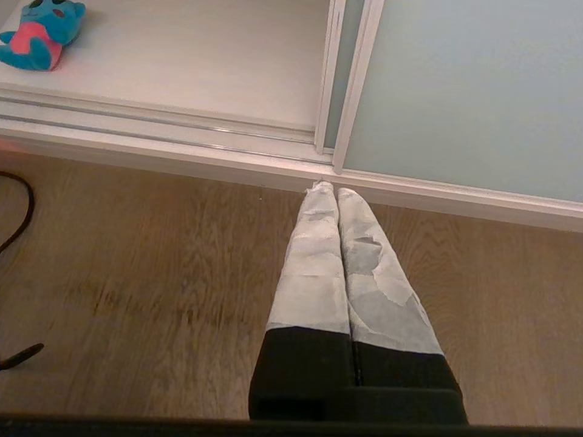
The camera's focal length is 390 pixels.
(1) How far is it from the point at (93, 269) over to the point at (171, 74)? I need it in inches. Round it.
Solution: 16 inches
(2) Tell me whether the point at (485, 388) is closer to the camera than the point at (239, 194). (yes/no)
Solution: yes
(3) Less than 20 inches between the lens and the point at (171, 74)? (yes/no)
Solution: no
